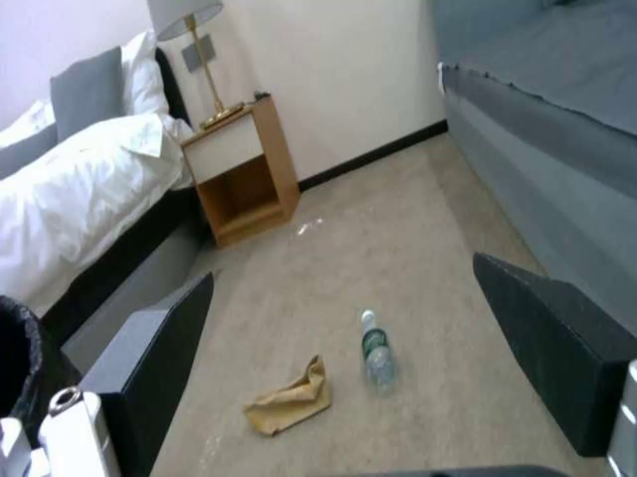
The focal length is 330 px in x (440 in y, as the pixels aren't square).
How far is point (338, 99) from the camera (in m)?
1.687
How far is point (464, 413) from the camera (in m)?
0.537
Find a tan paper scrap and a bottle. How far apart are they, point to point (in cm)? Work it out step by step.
Tan paper scrap: pixel (289, 400), depth ≈ 66.0 cm
Bottle: pixel (377, 347), depth ≈ 63.2 cm
Offset in the image plane ≈ 19.3 cm
Depth offset = 66.0 - 63.2 = 2.8 cm
Straight-line distance = sqrt(offset in the image plane^2 + depth offset^2) = sqrt(19.3^2 + 2.8^2) = 19.5 cm
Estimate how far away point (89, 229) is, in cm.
102.9
